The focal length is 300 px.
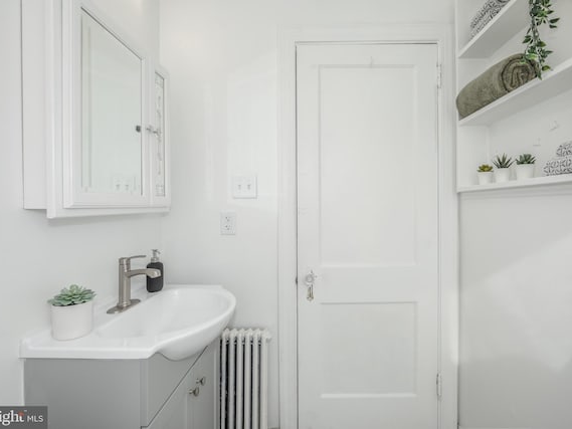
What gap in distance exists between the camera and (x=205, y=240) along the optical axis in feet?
5.36

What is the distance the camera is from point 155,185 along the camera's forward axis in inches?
53.5

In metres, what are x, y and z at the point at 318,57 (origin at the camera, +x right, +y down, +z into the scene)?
(0.17, -0.81, 1.57)

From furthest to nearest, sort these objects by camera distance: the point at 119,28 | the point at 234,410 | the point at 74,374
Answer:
the point at 234,410
the point at 119,28
the point at 74,374

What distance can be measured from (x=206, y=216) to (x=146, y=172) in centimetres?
42

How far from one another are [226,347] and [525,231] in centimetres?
140

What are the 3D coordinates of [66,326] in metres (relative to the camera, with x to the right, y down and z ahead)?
(-0.62, 0.32, 0.89)

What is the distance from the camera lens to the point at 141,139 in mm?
1260

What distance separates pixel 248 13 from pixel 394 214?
1295mm

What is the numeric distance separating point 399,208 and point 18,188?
150cm

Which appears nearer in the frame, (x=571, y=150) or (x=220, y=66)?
(x=571, y=150)

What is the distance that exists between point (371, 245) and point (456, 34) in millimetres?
1092

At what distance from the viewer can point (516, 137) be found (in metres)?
1.24

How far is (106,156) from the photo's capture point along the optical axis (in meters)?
1.05

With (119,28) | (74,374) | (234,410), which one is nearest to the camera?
(74,374)

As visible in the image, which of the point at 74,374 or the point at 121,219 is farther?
the point at 121,219

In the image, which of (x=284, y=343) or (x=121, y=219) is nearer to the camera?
(x=121, y=219)

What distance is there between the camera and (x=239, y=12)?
1.60 meters

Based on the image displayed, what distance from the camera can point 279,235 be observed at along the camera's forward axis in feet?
5.21

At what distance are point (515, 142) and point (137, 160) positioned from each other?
156cm

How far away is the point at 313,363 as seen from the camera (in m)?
1.60

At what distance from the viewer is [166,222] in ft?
5.40

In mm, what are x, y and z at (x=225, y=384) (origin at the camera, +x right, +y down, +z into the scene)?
(-295, 838, 1519)
